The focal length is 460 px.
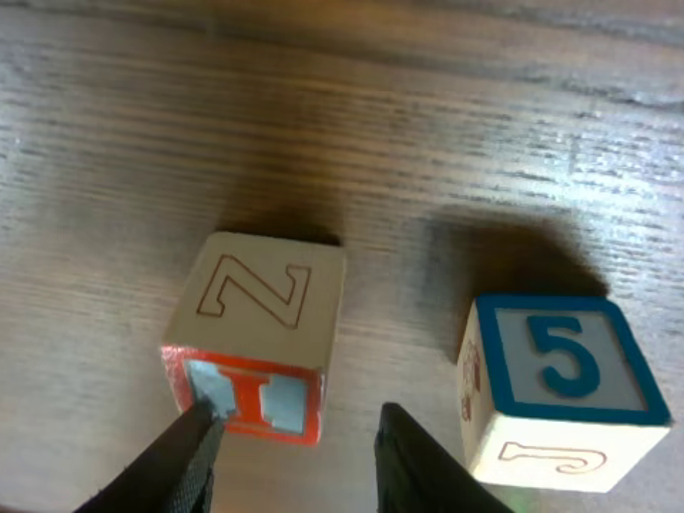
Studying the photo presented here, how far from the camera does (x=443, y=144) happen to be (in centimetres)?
8.3

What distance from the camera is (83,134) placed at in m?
0.083

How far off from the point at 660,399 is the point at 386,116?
7.0 centimetres

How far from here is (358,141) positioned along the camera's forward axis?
0.271 feet

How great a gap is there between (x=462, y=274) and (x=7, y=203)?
0.102m

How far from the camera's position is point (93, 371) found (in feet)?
0.467

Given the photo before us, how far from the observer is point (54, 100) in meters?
0.078

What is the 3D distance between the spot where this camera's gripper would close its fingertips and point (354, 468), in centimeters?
9.9

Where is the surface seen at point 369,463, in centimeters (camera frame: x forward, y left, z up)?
(17.5, -1.0, -7.8)

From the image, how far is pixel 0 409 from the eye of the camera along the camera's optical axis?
168mm

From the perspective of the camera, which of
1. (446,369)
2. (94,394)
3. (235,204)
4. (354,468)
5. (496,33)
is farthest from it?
(354,468)

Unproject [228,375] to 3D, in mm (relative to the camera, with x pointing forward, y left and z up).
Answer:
(78, 20, -21)

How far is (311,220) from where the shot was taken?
0.095 m

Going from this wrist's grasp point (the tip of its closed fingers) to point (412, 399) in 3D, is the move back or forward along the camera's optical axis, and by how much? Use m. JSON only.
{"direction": "forward", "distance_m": 0.047}

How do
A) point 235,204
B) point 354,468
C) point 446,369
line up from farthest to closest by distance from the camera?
point 354,468 → point 446,369 → point 235,204

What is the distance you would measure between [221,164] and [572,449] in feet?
0.282

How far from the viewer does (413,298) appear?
11.0 centimetres

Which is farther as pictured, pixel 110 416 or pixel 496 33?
pixel 110 416

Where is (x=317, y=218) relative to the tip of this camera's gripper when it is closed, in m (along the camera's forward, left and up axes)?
(0.001, -0.005, 0.042)

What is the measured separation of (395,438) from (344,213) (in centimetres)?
4.3

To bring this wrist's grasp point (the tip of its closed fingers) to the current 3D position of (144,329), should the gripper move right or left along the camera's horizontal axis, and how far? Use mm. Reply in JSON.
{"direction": "left", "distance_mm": 45}

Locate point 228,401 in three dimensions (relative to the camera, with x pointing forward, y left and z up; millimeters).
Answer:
(83, 21, -27)

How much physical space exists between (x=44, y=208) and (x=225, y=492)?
16.6cm

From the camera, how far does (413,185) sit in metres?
0.089

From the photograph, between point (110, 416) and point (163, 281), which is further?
point (110, 416)

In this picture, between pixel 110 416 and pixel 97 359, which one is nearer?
pixel 97 359
